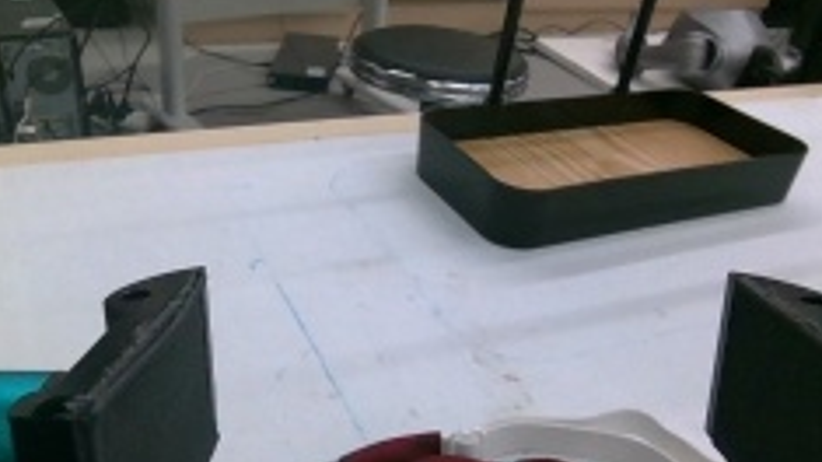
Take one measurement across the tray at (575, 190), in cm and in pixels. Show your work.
Actual size ≈ 20.5 cm
Opposite edges: (429, 182), (805, 151)
Apparent size = √((805 - 429)² + (182 - 151)²) = 377 px
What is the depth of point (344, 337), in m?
0.281
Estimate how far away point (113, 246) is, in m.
0.316
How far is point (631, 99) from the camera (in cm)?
45.7
